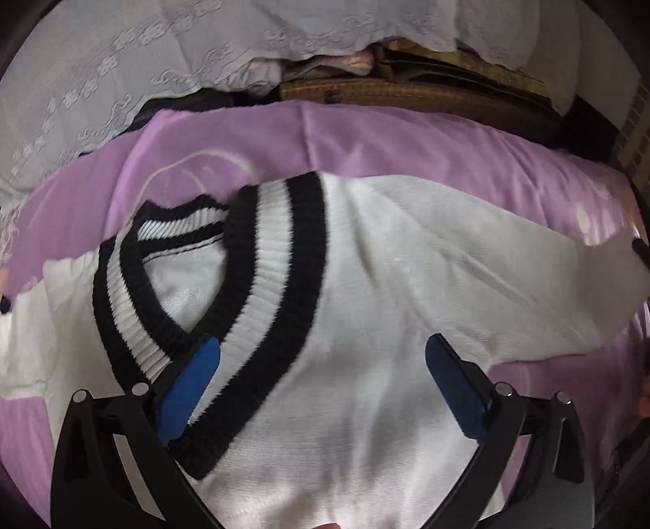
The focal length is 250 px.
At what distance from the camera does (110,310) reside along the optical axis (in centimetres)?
14.6

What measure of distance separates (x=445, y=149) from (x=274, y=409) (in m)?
0.252

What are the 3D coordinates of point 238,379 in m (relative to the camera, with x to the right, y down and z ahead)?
(-0.047, 0.065, 0.125)

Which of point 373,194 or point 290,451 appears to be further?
point 373,194

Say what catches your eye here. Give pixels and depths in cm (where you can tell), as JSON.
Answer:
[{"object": "white sweater", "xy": [406, 285], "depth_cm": 14.8}, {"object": "white embroidered cloth", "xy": [122, 81]}, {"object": "purple blanket", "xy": [406, 141], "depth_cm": 20.5}]

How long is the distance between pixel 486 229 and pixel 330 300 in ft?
0.454

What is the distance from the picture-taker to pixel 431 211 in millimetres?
173

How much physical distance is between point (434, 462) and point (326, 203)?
175 millimetres

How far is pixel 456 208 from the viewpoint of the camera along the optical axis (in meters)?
0.175

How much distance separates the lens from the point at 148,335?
0.140 m

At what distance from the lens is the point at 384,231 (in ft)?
0.533

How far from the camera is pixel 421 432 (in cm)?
10.1

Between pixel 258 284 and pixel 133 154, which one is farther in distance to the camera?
pixel 133 154

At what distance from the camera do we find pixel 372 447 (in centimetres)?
9.9

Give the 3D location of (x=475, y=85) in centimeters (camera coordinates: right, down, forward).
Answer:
(29.8, -35.1, 31.9)

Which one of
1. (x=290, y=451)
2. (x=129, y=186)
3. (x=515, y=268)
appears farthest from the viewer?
(x=129, y=186)

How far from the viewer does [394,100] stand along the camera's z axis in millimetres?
351

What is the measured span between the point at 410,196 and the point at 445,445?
0.170 m
